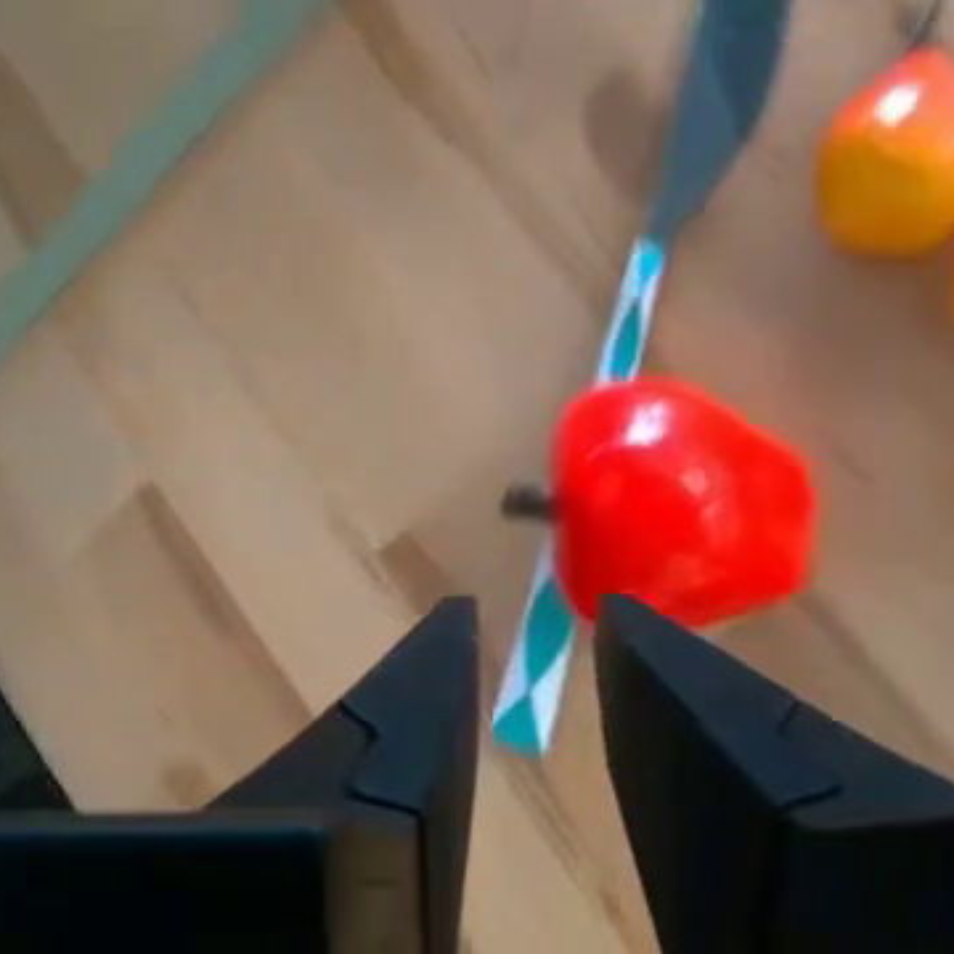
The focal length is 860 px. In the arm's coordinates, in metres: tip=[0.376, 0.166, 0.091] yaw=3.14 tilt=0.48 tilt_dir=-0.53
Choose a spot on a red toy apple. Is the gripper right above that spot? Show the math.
Red toy apple: pixel (677, 504)
Spot straight below the gripper: (661, 530)
Offset right in the image ~ 0.003 m
Offset up in the image ~ 0.006 m
Image right, in the arm's axes = (cos(yaw), sin(yaw)) = (cos(3.14), sin(3.14)) = (-1.000, 0.002)
Image up, in the arm's axes = (-sin(yaw), cos(yaw)) = (-0.002, -1.000)
Move = offset right * image right + offset up * image up = 0.003 * (-1.000, 0.002) + 0.006 * (-0.002, -1.000) = (-0.003, -0.006) m
New position = tip + move = (0.376, 0.166) + (-0.003, -0.006) = (0.373, 0.160) m
Length of the move = sqrt((-0.003)**2 + (-0.006)**2) = 0.007 m
Lined up (within 0.02 m)? 0.007 < 0.02, so yes
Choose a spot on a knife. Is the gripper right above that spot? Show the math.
Knife: pixel (719, 96)
Spot straight below the gripper: (661, 530)
Offset right in the image ~ 0.005 m
Offset up in the image ~ 0.090 m
Image right, in the arm's axes = (cos(yaw), sin(yaw)) = (cos(3.14), sin(3.14)) = (-1.000, 0.002)
Image up, in the arm's axes = (-sin(yaw), cos(yaw)) = (-0.002, -1.000)
Move = offset right * image right + offset up * image up = 0.005 * (-1.000, 0.002) + 0.090 * (-0.002, -1.000) = (-0.005, -0.090) m
New position = tip + move = (0.376, 0.166) + (-0.005, -0.090) = (0.371, 0.076) m
Length of the move = sqrt((-0.005)**2 + (-0.090)**2) = 0.090 m
Lined up (within 0.02 m)? 0.090 >= 0.02, so no
